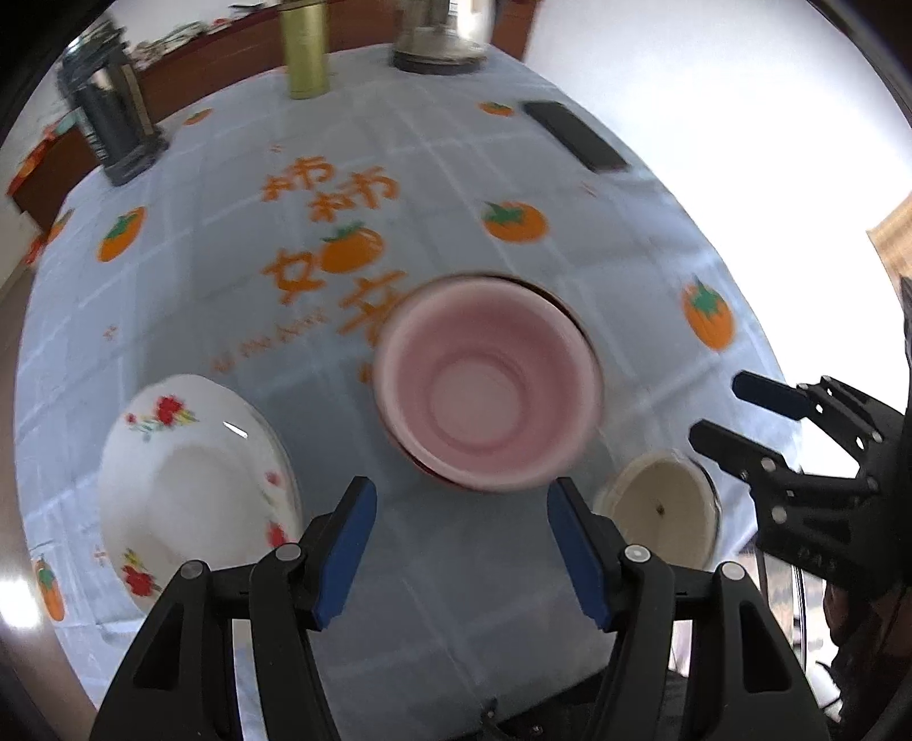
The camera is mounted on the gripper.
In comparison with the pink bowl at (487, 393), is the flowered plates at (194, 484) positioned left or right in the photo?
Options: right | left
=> left
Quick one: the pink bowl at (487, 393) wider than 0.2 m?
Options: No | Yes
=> No
